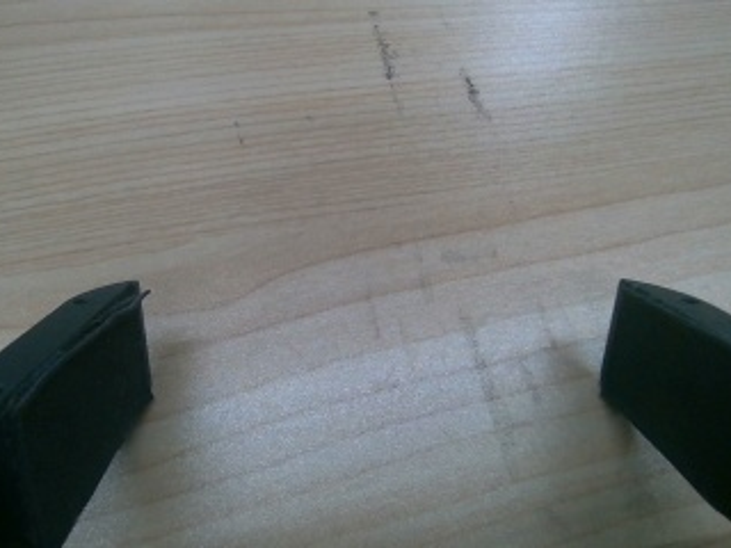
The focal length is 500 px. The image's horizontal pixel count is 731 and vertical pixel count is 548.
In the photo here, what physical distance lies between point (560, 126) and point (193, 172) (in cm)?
9.7

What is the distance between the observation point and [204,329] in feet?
0.338

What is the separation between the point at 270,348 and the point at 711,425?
0.074 metres

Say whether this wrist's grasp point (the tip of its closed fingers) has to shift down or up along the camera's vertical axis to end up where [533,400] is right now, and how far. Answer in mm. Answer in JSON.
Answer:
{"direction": "down", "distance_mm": 18}

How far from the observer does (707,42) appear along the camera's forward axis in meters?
0.154

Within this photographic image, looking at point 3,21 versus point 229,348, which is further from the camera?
point 3,21

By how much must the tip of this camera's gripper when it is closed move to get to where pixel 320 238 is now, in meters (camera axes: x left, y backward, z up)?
(0.010, -0.001, 0.016)

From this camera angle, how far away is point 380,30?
0.149 m

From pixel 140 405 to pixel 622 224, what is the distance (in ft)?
0.371

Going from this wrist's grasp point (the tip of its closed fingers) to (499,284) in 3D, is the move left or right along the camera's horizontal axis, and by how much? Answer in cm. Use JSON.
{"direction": "right", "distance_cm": 3.0}

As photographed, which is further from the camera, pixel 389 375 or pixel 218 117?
pixel 218 117

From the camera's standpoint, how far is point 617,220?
0.123 metres

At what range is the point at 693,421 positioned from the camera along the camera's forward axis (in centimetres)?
7.5

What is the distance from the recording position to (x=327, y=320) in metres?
0.106

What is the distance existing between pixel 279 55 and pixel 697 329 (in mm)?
122

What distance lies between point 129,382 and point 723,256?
129 mm

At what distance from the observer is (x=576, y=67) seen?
0.147m

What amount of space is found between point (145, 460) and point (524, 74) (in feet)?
0.449

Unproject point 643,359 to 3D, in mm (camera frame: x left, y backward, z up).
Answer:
(-44, -82, -14)

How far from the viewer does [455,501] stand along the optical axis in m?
0.092

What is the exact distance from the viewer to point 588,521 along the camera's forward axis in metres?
0.093

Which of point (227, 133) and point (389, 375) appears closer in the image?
point (389, 375)

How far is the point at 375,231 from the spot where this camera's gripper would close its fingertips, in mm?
18

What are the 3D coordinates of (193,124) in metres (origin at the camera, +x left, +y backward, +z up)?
(0.046, -0.128, 0.040)

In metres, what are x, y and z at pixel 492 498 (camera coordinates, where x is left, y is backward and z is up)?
(-0.023, -0.093, -0.041)
